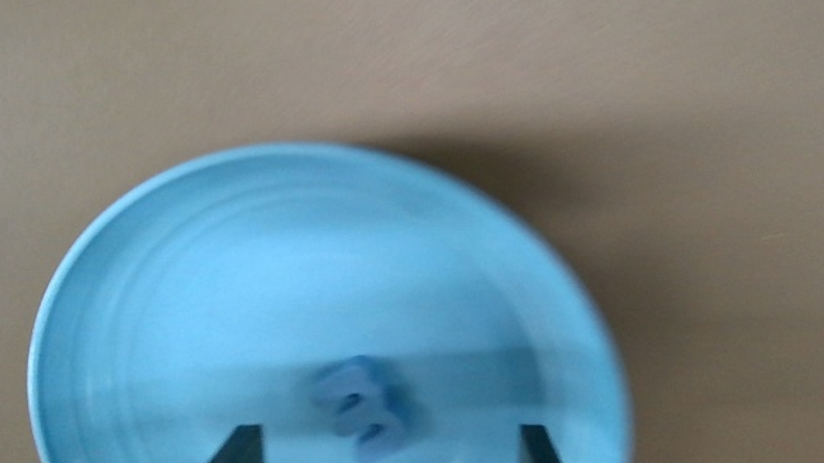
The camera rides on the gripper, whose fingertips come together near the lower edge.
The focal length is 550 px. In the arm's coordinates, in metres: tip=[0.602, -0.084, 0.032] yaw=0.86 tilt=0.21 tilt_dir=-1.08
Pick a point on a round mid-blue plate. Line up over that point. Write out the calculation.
Round mid-blue plate: pixel (262, 265)
Where the gripper would land: (402, 391)
Error right in the image ≈ -0.046 m
Error up in the image ≈ 0.047 m
Image right, in the arm's axes = (cos(yaw), sin(yaw)) = (cos(0.86), sin(0.86)) = (0.652, 0.758)
Image up, in the arm's axes = (-sin(yaw), cos(yaw)) = (-0.758, 0.652)
Move = error right * image right + error up * image up = -0.046 * (0.652, 0.758) + 0.047 * (-0.758, 0.652) = (-0.066, -0.004) m
Target = tip + move = (0.602, -0.084) + (-0.066, -0.004) = (0.536, -0.088) m
Length of the move = sqrt((-0.066)^2 + (-0.004)^2) = 0.066 m
Lined up to begin with (within 0.02 m)? 0.066 >= 0.02, so no
